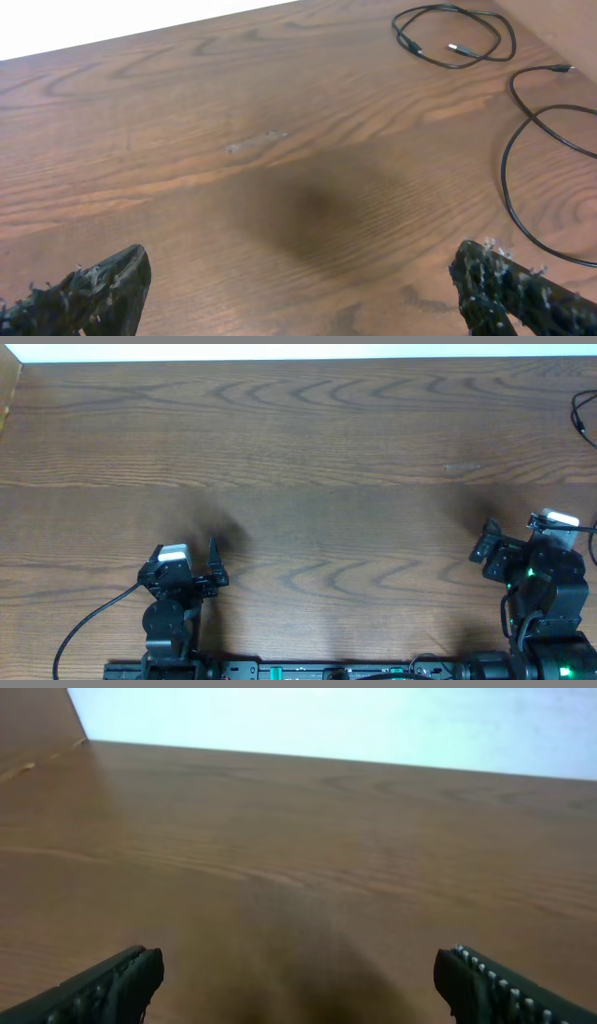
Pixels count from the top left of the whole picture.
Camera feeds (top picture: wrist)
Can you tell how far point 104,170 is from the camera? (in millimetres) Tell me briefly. Measured from the camera, point 104,170 is 388 millimetres away.
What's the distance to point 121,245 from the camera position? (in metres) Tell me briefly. In this image, the depth of point 121,245 is roughly 0.334 metres.
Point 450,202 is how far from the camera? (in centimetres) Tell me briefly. In this image, the depth of point 450,202 is roughly 35.0 centimetres.
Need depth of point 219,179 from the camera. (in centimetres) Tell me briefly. Point 219,179 is at a depth of 37.6 centimetres.
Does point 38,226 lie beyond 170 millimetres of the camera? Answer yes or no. yes
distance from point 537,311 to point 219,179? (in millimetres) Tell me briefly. Point 537,311 and point 219,179 are 345 millimetres apart.
